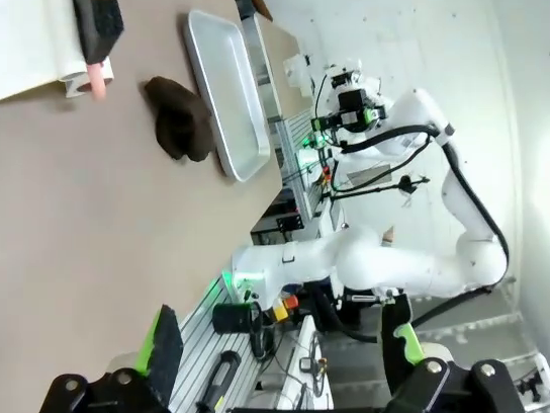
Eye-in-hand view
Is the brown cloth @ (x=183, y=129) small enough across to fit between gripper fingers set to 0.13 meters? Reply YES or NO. YES
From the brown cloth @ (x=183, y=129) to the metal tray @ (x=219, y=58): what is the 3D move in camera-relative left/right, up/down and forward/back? 0.029 meters to the right / 0.208 meters up / 0.264 meters forward
